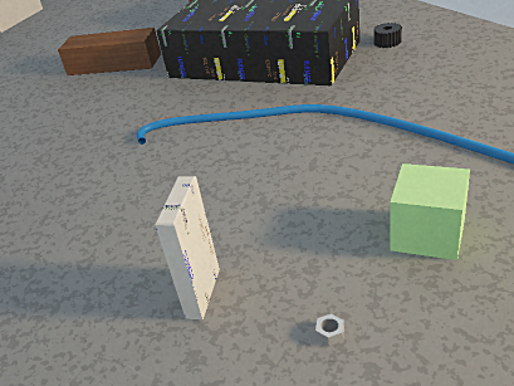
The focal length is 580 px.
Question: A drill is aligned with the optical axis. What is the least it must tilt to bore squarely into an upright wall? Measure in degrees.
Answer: approximately 37°

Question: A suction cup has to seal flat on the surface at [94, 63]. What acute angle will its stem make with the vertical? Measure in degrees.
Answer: approximately 90°

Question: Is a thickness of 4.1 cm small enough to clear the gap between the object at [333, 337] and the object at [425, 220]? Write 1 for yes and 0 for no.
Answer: 1

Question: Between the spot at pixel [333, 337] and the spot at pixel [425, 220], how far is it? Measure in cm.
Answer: approximately 8.0 cm

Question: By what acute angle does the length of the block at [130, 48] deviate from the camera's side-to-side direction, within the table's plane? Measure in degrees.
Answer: approximately 9°

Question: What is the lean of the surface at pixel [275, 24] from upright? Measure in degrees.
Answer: approximately 89°

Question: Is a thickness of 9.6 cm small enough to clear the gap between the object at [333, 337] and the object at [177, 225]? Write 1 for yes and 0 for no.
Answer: 0

